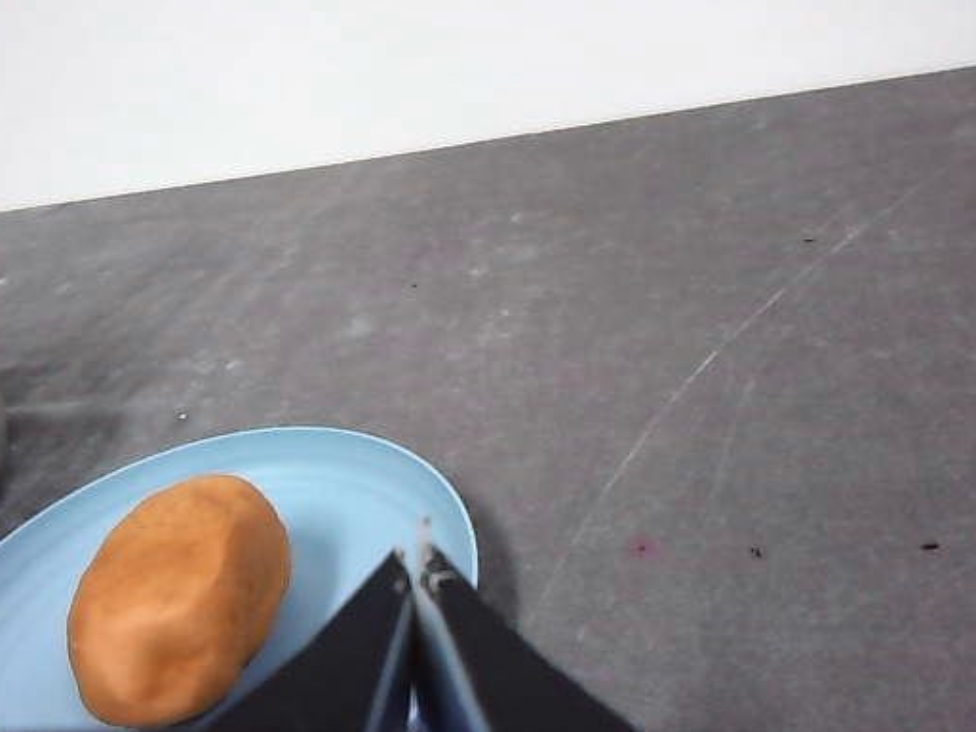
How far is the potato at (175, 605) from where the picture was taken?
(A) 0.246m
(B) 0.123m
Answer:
A
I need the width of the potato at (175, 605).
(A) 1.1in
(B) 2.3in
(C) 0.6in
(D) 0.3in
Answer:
B
